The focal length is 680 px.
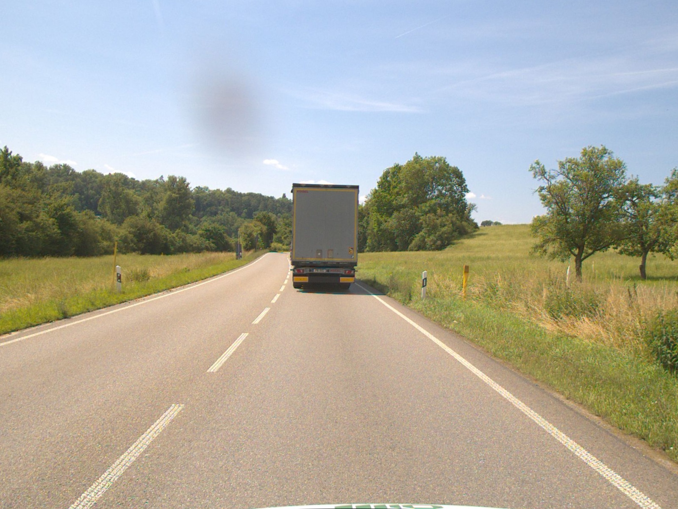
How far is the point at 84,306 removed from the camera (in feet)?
53.6

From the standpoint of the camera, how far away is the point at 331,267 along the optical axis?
95.6ft

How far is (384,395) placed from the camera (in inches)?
294

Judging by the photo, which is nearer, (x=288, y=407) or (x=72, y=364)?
(x=288, y=407)

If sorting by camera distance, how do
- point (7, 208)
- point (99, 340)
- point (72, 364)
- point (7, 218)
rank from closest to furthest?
1. point (72, 364)
2. point (99, 340)
3. point (7, 218)
4. point (7, 208)

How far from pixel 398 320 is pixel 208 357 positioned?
689cm

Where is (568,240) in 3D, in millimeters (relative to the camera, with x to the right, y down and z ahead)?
(10373, -613, 30751)

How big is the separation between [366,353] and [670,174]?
82.2 feet

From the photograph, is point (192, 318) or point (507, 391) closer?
point (507, 391)

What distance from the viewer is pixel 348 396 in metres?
7.37

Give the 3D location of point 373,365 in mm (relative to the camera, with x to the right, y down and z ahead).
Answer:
(479, 1455, 9432)

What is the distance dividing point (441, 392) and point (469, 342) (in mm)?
4679

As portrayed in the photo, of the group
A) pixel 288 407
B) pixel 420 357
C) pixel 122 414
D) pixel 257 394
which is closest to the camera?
pixel 122 414

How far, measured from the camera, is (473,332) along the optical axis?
13.0 metres

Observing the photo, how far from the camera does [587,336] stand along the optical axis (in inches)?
451

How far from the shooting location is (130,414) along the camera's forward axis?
6.46m

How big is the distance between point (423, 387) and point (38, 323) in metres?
8.78

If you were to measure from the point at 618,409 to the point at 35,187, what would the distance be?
252 feet

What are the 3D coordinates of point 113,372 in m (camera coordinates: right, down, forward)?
(-2.82, 1.40, 8.63)

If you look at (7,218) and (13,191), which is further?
(13,191)

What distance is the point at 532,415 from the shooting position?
256 inches

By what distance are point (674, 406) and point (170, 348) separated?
729cm

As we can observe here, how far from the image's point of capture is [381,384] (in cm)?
799
